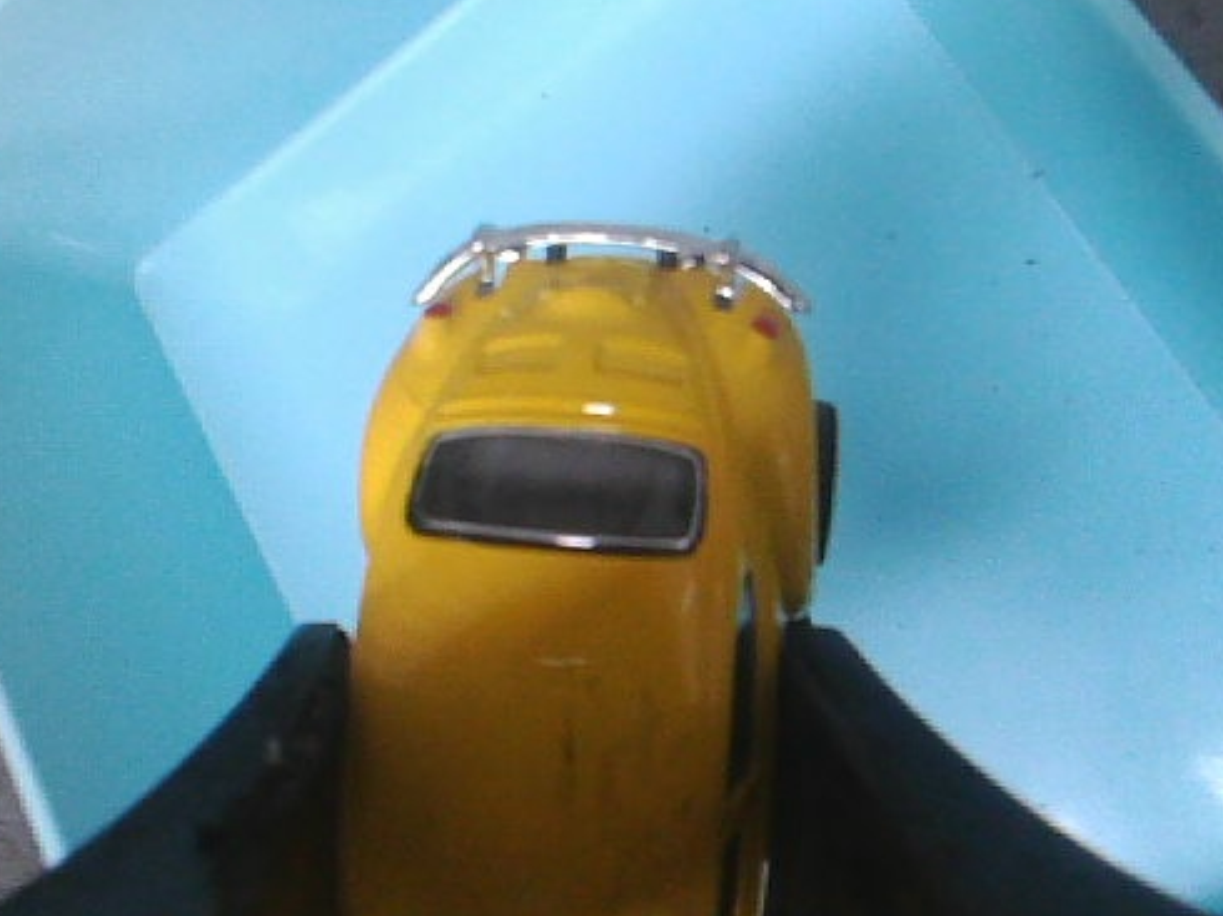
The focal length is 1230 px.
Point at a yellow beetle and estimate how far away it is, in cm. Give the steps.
Location: (597, 455)
Edge pixels: (355, 644), (773, 667)
Apparent size = √((773 − 355)² + (667 − 644)²) = 419 px
Actual size ≈ 3.8 cm
Distance from the camera = focal length × actual size / apparent size = 1230 × 3.8 / 419 = 11.2 cm
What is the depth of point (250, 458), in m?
0.344
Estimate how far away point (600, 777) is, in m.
0.094
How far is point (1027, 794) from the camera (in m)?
0.266
